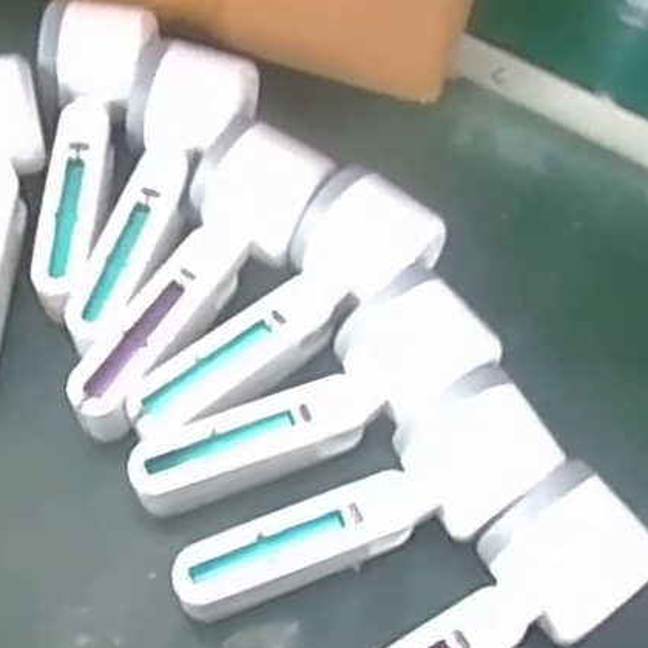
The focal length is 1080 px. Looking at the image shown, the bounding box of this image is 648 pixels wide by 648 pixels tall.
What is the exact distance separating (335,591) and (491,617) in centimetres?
7.2

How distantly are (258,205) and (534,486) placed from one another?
0.179 meters

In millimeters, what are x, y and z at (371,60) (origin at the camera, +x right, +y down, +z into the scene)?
(24, -135, 556)

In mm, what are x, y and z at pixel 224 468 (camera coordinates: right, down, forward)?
(-42, 61, 450)

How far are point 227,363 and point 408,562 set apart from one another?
0.378ft

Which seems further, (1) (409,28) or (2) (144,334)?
(1) (409,28)

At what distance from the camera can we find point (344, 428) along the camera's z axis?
0.459 meters

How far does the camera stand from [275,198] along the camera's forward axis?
0.506 metres

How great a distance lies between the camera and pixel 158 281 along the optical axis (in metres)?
0.487

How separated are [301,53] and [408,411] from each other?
8.14 inches

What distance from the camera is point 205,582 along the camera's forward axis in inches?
16.63

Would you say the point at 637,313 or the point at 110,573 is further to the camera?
the point at 637,313

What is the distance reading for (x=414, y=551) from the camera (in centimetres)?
46.4

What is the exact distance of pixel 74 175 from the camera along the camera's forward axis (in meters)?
0.506

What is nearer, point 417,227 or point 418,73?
point 417,227

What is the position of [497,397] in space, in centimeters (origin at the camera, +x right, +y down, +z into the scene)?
(7.4, 3.2, 46.6)

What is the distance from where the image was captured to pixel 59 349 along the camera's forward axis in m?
0.505

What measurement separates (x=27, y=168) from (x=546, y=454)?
277 mm

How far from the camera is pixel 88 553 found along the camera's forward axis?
0.460 m

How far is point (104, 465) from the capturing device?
48.1cm

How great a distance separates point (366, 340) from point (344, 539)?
0.095 metres
